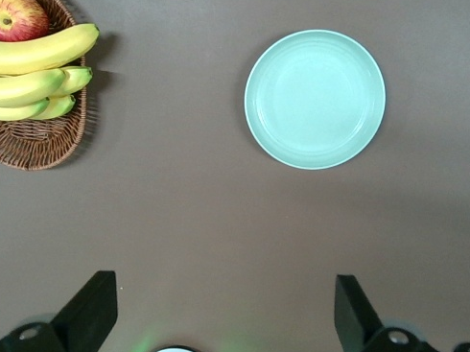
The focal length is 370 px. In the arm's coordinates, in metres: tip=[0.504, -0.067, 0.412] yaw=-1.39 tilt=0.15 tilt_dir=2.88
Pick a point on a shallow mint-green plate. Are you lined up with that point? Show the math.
Shallow mint-green plate: at (316, 87)
Where the gripper would land: (259, 138)
Offset right in the picture ≈ 0.083 m
Offset up in the picture ≈ 0.072 m
Picture right, in the arm's axes = (cos(yaw), sin(yaw)) = (cos(-1.39), sin(-1.39)) = (0.180, -0.984)
Picture up, in the arm's axes = (-sin(yaw), cos(yaw)) = (0.984, 0.180)
Move = offset right × picture right + offset up × picture up = 0.083 × (0.180, -0.984) + 0.072 × (0.984, 0.180) = (0.086, -0.069) m
Target = tip + move = (0.504, -0.067) + (0.086, -0.069) = (0.590, -0.136) m
Distance to move = √(0.086² + (-0.069)²) = 0.110 m
Lined up (within 0.02 m)? 0.110 ≥ 0.02, so no
